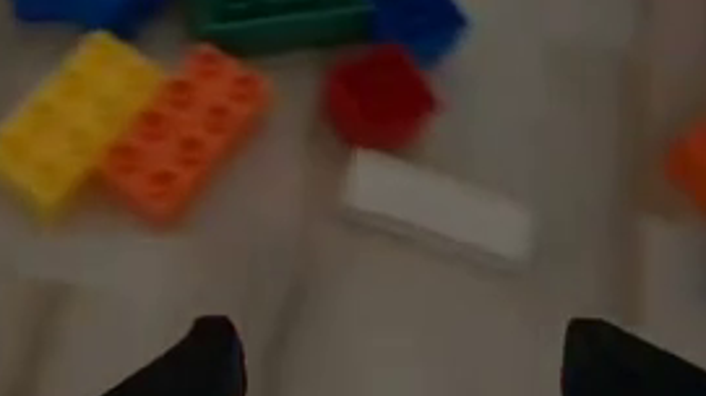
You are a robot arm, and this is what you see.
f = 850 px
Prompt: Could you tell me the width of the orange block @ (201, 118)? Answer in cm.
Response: 3.1 cm.

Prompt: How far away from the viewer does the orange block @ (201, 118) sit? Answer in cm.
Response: 30.0 cm.

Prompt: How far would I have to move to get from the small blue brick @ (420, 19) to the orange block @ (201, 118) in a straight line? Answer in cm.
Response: 9.6 cm.

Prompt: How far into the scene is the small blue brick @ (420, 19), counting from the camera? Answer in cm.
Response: 33.1 cm.

